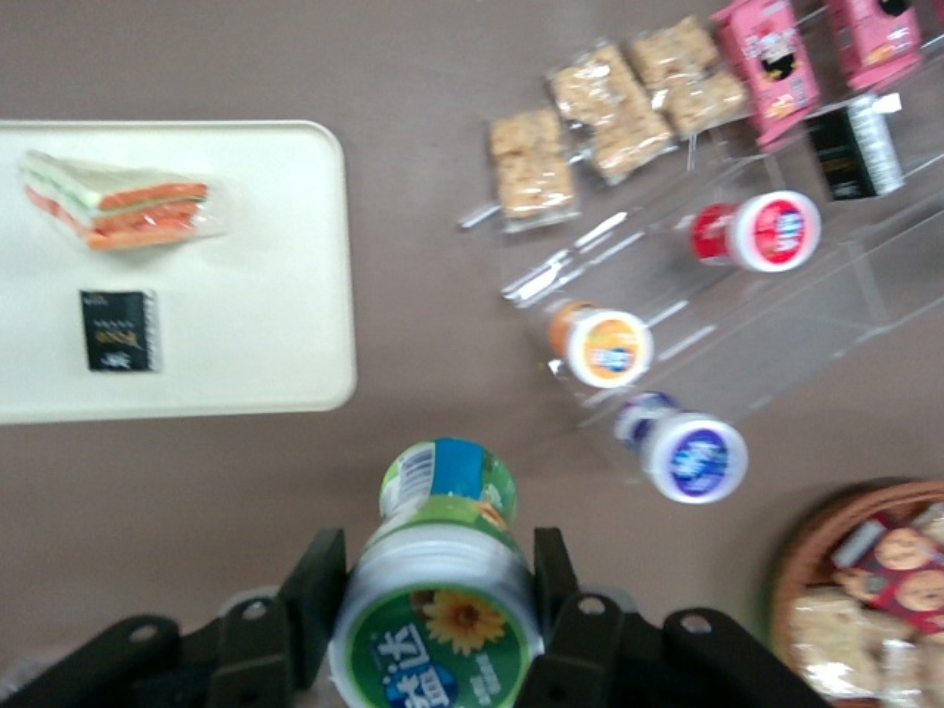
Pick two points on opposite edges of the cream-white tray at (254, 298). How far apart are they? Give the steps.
Actual size ≈ 27.0 cm
Opposite edges: (178, 123), (178, 415)
Size in the image = 415 - 123 = 292 px
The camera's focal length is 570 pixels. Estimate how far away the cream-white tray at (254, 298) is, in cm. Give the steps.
Distance from the camera = focal length × actual size / size in the image = 570 × 27.0 / 292 = 52.7 cm
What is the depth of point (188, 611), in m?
0.582
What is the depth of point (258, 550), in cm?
57.8
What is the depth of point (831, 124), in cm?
42.7
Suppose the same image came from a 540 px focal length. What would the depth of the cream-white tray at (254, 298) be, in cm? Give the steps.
Distance from the camera = focal length × actual size / size in the image = 540 × 27.0 / 292 = 49.9 cm
